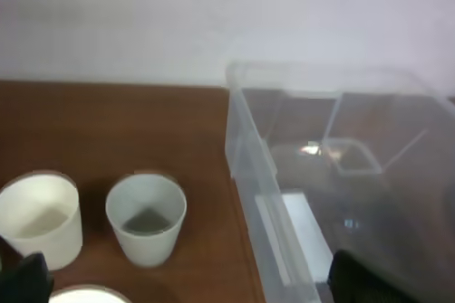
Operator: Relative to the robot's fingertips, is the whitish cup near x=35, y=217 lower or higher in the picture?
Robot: higher
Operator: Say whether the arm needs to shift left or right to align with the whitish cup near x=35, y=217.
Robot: left
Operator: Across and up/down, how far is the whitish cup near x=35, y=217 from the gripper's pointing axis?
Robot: 0.174 m left, 0.124 m down
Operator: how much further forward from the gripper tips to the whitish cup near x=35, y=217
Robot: 0.193 m
